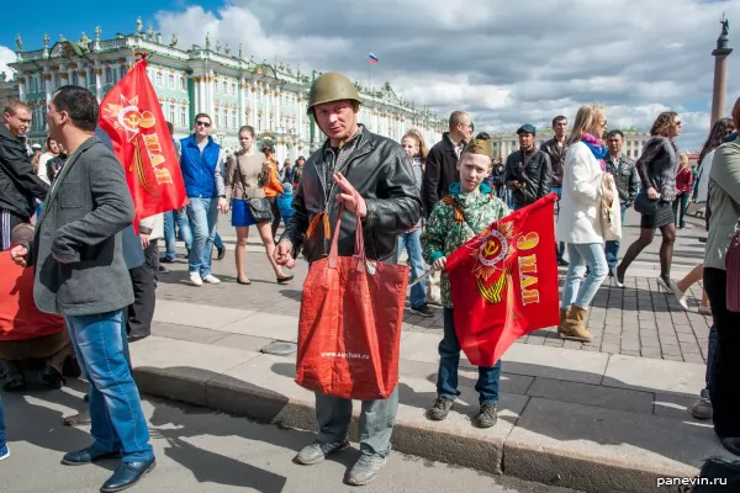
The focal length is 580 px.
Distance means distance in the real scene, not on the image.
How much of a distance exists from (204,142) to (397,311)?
6120 mm

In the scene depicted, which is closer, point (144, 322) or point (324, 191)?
point (324, 191)

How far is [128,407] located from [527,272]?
2435 millimetres

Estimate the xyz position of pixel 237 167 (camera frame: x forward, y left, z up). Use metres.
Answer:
(8.01, 1.82, 1.09)

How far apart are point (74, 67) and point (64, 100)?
286 ft

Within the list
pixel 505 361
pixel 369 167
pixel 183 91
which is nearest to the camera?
pixel 369 167

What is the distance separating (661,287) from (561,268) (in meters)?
1.82

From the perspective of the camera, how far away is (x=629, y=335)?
548cm

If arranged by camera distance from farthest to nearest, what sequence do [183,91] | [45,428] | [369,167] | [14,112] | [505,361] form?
[183,91] → [14,112] → [505,361] → [45,428] → [369,167]

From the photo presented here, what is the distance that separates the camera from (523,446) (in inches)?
129

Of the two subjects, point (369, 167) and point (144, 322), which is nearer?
point (369, 167)

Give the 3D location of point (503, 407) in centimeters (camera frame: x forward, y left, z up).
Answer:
(378, -87, -104)

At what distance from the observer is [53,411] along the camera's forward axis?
169 inches

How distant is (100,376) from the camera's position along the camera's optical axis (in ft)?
10.3

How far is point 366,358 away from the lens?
280 cm

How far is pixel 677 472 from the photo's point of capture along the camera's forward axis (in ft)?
9.64

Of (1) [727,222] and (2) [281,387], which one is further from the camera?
(2) [281,387]

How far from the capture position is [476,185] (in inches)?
145

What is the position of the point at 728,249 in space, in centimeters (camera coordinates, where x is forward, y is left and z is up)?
(285, -175, -2)

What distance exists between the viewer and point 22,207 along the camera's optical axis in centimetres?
535

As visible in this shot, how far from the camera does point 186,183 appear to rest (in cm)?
789

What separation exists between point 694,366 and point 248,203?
18.2ft

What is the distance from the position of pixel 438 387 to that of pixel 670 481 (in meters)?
1.38
